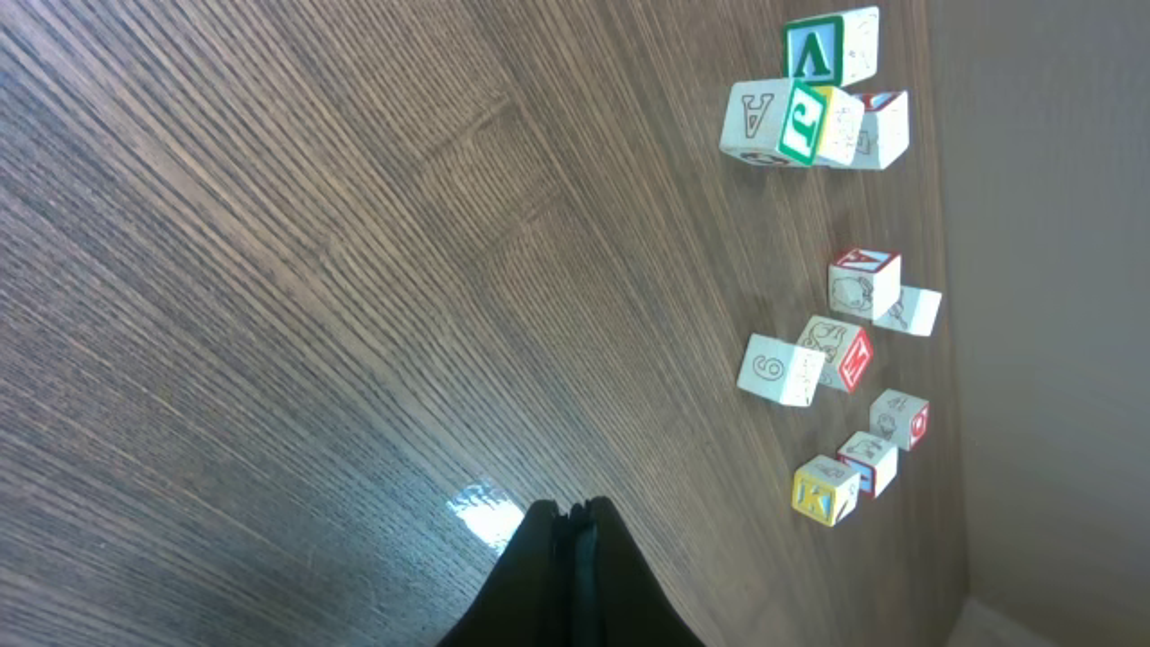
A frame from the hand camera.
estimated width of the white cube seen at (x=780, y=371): 4 cm
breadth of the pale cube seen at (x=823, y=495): 4 cm
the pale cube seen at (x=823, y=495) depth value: 37 cm
